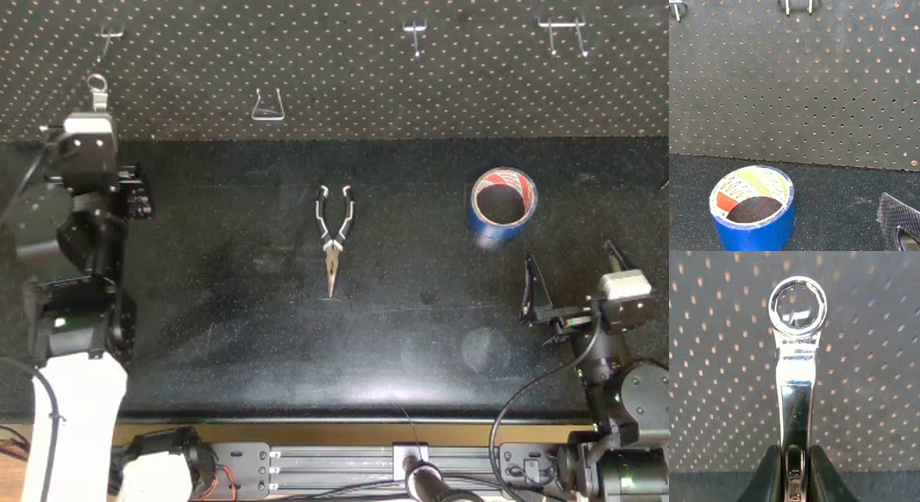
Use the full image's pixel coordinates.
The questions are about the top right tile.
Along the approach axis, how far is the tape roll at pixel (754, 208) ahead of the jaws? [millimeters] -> 133mm
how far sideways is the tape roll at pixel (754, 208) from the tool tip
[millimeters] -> Left: 29mm
